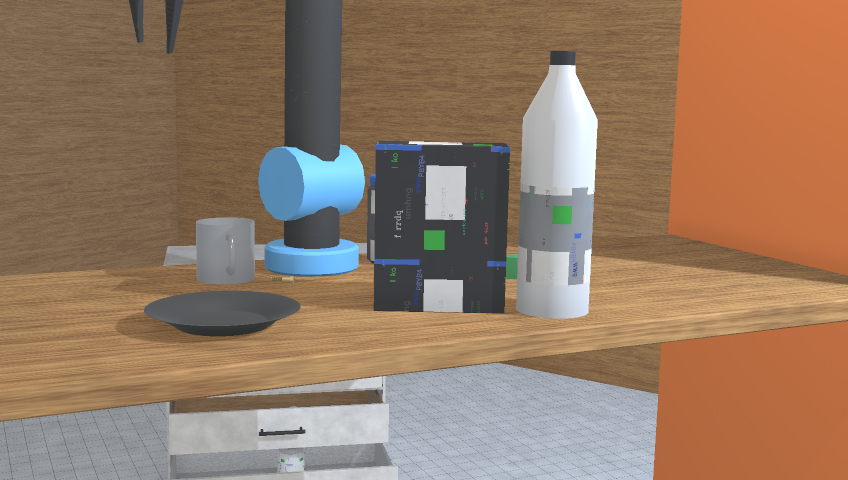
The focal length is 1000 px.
What's the depth to pixel (x=393, y=214)? Roughly is fine. Write numbers in words.
Answer:
one thousand one hundred seventy-eight millimetres
Give the depth of the mug near (x=225, y=250) relative to the camera. Roughly is fine. Write numbers in words.
Answer:
one thousand three hundred twenty-two millimetres
What's the z-distance of the box near (x=441, y=226) from the camera? Roughly is fine. Write numbers in words.
Answer:
one thousand one hundred eighty millimetres
Does pixel (x=195, y=311) lie farther from the camera than pixel (x=510, y=200)? Yes or no?
Answer:
no
Need depth of the bottle near (x=557, y=196) from the camera. Roughly is fine. Write numbers in words.
Answer:
one thousand one hundred fifty-six millimetres
Is it more than 2000 millimetres from the camera to the plate near (x=222, y=311)? Yes or no?
Answer:
no
Give the depth of pixel (x=305, y=289) relative to the camera. Roughly is fine. Write numbers in words.
Answer:
one thousand three hundred nine millimetres
Work out how far pixel (x=353, y=213) is from the camera's viewpoint. Roughly is fine. Write numbers in words.
Answer:
four thousand four hundred fifty-two millimetres
